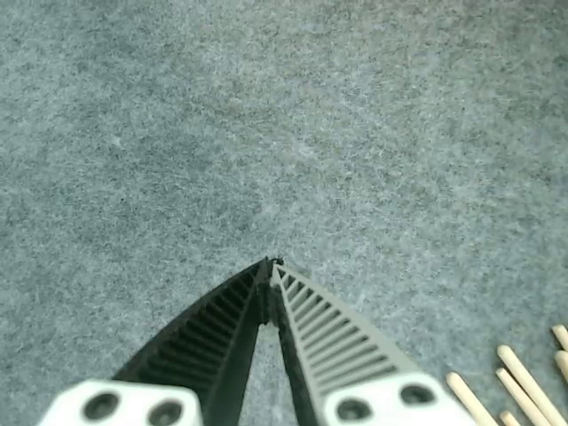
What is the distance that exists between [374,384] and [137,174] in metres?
0.15

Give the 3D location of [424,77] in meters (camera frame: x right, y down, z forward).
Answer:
(0.066, -0.064, 0.190)

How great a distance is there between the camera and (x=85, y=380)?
17.0cm

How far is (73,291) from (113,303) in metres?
0.02

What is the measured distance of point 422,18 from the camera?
7.71 inches

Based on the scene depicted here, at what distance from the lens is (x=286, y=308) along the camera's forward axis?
4.21 inches

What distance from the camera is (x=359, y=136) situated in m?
0.19

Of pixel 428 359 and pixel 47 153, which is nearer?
pixel 428 359

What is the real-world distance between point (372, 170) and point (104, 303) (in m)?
0.13

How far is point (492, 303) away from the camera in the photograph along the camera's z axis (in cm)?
17.0

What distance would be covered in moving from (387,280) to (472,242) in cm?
4.1

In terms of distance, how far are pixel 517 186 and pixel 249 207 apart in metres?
0.12

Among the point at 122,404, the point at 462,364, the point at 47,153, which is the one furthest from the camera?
the point at 47,153

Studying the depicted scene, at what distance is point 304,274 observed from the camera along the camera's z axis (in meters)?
0.17

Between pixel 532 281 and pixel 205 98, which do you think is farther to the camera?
pixel 205 98

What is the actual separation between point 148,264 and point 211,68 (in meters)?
0.10

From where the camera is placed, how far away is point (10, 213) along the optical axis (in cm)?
18.6

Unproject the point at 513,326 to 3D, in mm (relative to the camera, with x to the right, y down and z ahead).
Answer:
(96, 48, 168)

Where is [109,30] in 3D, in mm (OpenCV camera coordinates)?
(-87, -91, 201)

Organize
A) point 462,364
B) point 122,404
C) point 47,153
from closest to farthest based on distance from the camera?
point 122,404, point 462,364, point 47,153

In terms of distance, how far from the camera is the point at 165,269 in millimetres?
178

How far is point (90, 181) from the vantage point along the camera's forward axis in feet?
0.61

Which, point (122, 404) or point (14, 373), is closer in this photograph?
point (122, 404)
